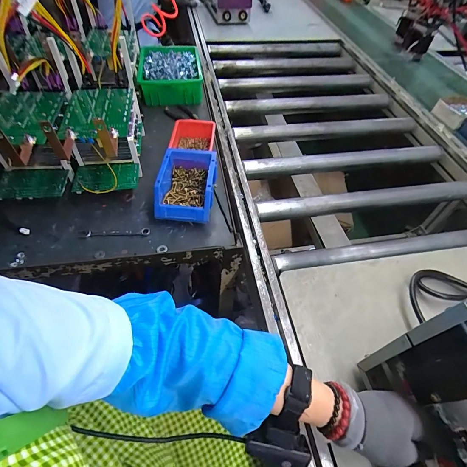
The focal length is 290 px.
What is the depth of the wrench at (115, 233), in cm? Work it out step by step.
Opposite edges: (80, 234), (150, 232)
Physical size across the line of sight ≈ 13.6 cm
Size in pixels = √((150 − 80)² + (234 − 232)²) = 70 px
Distance = focal length × physical size / size in pixels = 290 × 13.6 / 70 = 56.3 cm
